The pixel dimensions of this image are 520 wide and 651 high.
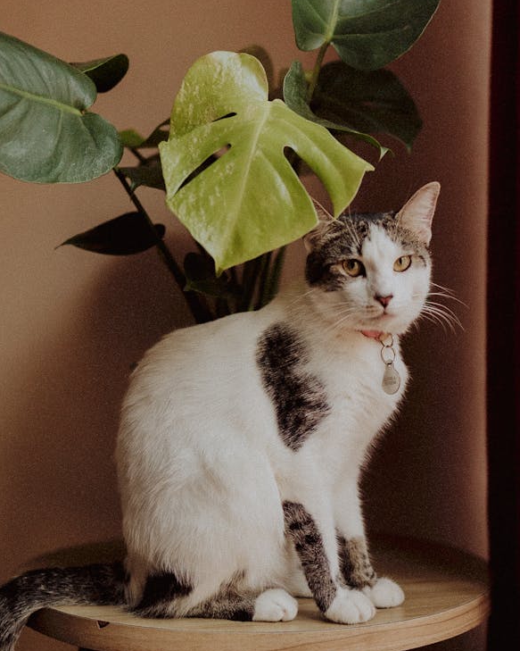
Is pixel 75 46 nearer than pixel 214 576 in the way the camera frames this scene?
No

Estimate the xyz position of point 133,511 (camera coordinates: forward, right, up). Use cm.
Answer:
(88, -14, -21)

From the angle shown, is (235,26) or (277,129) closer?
(277,129)

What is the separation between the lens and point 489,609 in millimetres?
906

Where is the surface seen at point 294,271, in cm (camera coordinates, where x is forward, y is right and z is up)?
(132, 6, 9)

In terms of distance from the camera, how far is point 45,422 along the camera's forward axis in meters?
1.29

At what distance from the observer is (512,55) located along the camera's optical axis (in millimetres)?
1010

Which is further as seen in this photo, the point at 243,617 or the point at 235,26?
the point at 235,26

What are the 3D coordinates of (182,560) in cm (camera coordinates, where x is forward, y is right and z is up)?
(84, -8, -25)

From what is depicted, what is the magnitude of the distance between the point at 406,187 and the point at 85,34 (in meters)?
0.60

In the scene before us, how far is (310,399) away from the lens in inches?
34.0

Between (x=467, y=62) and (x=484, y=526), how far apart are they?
752 mm

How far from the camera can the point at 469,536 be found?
4.14ft

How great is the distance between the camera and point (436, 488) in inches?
50.5

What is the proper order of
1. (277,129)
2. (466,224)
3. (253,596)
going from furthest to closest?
1. (466,224)
2. (253,596)
3. (277,129)

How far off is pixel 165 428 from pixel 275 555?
0.19 m

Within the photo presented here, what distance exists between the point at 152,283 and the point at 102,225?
231 mm

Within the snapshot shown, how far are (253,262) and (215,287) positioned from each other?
0.09 meters

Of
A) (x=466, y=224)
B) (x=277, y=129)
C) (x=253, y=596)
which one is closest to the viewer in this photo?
(x=277, y=129)

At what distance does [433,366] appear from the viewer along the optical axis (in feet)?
4.15

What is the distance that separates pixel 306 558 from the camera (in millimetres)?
839

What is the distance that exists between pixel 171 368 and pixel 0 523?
0.57 metres

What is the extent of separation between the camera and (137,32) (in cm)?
128
